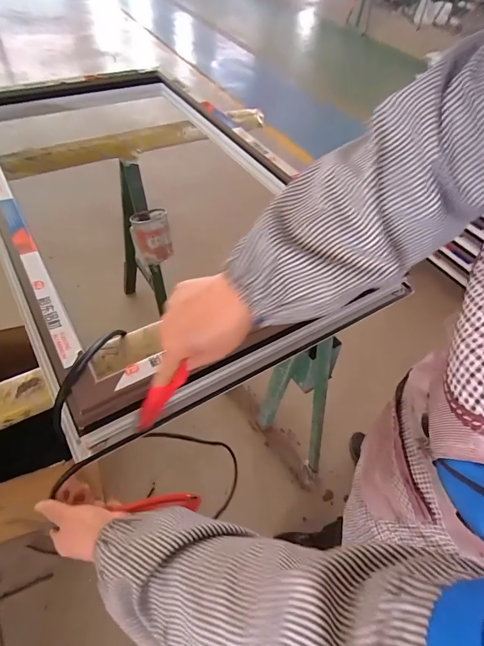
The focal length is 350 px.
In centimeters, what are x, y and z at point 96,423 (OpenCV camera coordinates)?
(-17.0, 11.7, 38.5)

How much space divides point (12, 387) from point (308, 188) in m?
0.44

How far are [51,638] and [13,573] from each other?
0.679ft

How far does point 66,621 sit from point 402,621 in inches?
46.59

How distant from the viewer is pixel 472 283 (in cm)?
24.9

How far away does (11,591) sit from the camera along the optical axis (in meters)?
0.93

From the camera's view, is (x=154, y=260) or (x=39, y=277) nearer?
(x=39, y=277)

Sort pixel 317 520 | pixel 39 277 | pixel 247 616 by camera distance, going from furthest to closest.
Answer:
pixel 317 520 > pixel 39 277 > pixel 247 616

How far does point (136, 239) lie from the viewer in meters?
1.03

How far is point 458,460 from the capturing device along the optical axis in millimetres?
206

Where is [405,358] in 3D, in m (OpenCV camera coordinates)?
(0.724, 0.163, 1.595)

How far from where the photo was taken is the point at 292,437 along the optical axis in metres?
1.38

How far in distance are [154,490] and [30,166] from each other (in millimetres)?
1052

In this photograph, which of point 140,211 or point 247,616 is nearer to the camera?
point 247,616

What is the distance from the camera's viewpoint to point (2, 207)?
0.56 m

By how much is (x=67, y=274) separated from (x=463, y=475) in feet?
5.17

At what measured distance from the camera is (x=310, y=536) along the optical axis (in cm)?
106.4

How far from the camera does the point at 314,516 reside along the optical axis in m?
1.17

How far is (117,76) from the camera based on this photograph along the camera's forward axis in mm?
996

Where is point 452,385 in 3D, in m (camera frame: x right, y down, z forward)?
(0.129, 0.040, 0.222)

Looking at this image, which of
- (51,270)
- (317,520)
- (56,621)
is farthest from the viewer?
(51,270)

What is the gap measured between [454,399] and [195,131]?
103.0 cm

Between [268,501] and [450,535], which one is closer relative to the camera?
[450,535]
